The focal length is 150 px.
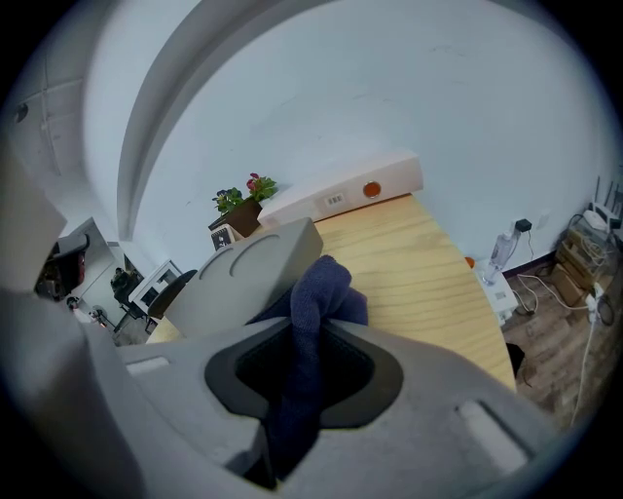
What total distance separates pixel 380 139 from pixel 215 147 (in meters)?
0.588

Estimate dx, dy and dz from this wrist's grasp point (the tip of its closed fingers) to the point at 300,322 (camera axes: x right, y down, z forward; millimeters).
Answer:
(1, -3, -15)

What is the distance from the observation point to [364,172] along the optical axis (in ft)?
0.685

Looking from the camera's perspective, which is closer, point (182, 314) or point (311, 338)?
point (311, 338)

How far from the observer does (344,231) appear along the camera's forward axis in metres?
0.221

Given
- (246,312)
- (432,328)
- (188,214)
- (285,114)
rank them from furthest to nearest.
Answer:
(188,214), (285,114), (246,312), (432,328)

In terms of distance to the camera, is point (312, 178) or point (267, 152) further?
point (267, 152)

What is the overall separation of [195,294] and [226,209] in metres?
0.334

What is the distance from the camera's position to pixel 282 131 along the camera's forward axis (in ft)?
1.266

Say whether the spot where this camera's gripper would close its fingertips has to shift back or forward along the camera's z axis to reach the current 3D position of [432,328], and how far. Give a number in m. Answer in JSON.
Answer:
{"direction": "back", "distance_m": 0.031}

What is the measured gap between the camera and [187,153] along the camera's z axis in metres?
0.485

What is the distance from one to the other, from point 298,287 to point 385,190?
0.213m

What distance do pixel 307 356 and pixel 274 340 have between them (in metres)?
0.030

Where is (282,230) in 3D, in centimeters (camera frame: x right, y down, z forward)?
(-3.6, -2.3, 19.9)

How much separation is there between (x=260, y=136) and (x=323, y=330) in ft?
1.825

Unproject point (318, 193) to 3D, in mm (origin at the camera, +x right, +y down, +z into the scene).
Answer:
(17, -94, 246)

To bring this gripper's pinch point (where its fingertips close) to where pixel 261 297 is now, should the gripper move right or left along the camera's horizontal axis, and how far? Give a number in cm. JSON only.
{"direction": "left", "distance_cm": 3.4}

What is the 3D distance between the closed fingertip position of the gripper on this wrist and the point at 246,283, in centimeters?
6.7

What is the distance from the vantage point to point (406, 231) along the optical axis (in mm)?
160

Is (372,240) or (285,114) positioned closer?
(372,240)

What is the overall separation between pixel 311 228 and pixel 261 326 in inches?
5.14

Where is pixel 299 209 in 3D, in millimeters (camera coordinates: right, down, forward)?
(-19, -73, 273)

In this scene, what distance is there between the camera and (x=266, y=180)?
0.434 m

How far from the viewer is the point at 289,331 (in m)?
0.091

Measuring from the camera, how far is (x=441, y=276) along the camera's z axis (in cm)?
9.9

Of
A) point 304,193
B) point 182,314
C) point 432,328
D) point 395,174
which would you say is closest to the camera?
point 432,328

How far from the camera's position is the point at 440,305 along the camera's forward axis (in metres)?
0.084
